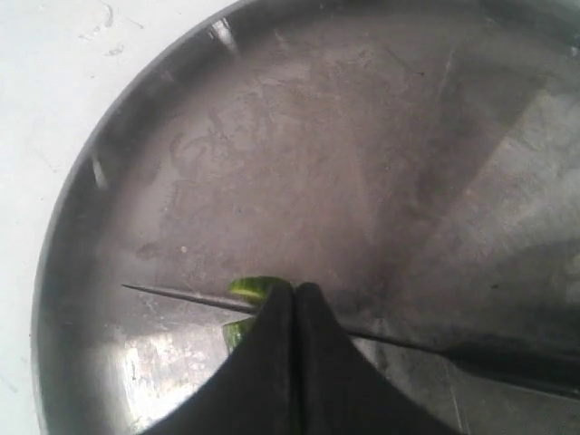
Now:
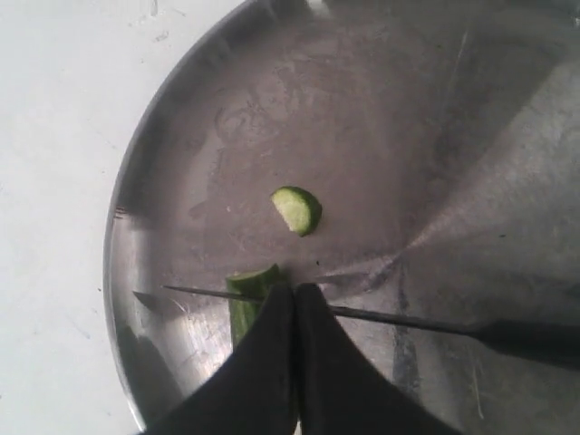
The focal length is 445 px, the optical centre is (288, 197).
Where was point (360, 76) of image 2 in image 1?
[335, 104]
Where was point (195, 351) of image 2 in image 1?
[138, 420]
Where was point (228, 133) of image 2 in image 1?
[186, 163]
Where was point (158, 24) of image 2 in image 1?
[111, 41]
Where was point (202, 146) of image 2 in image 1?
[156, 177]
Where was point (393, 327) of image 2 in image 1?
hidden
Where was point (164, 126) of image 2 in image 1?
[112, 154]
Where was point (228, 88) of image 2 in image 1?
[188, 113]
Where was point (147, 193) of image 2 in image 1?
[88, 231]
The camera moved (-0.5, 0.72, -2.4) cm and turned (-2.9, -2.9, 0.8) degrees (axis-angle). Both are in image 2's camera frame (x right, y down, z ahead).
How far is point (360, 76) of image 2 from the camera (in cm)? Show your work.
In image 1: (335, 104)
Lens distortion: small
Corrected for the turn = (335, 104) rotated by (2.9, 2.9, -0.8) degrees = (357, 79)
Shift in x = 357 - 360 = -3 px, too small to triangulate
Depth: about 20.5 cm
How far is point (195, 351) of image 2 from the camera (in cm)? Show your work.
In image 1: (138, 420)
Lens distortion: small
Corrected for the turn = (138, 420) rotated by (2.9, 2.9, -0.8) degrees = (169, 391)
Shift in y = 391 - 351 = 40 px
Pixels from centre = 391 - 197 = 194 px
Depth = (focal length * move down - pixels from centre * move ahead) / shift = (445 * 0.72 - 194 * (-2.4)) / 40 = (320.4 - (-465.6)) / 40 = 786 / 40 = 19.6 cm
